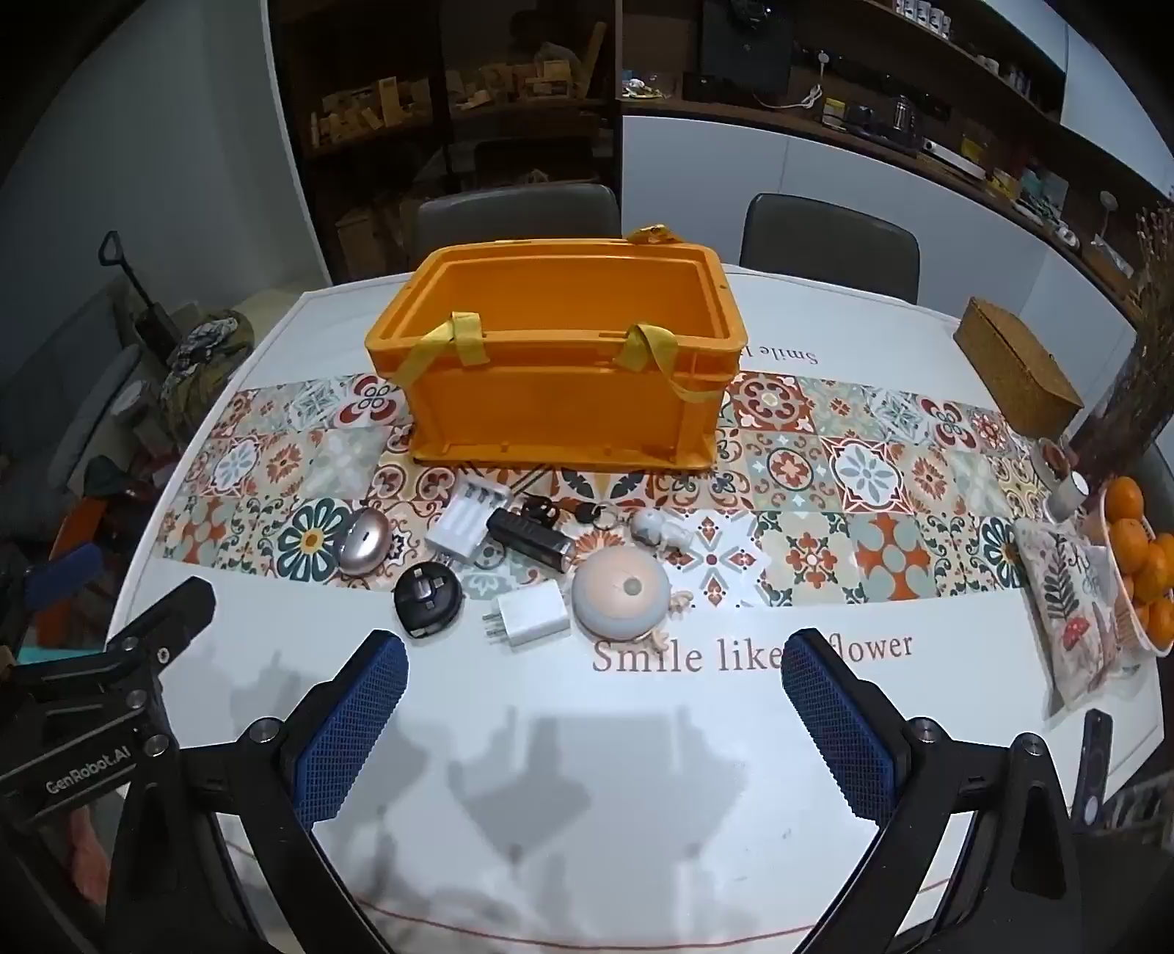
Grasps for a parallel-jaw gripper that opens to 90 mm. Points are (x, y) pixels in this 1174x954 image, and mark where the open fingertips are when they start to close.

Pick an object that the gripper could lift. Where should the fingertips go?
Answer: [[329, 572], [408, 531]]

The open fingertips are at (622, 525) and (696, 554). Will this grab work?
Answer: Yes

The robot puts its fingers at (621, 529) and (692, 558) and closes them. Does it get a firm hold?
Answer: Yes

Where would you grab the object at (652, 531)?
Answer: [[621, 517], [699, 561]]

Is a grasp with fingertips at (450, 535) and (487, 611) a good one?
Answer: No

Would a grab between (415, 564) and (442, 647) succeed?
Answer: Yes

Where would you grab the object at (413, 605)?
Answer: [[395, 633], [467, 572]]

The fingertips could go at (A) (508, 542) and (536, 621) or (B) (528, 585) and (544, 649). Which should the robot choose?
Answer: B

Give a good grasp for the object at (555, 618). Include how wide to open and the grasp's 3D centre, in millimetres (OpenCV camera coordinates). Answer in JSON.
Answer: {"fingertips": [[517, 577], [551, 660]], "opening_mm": 74, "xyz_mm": [-45, 84, 334]}

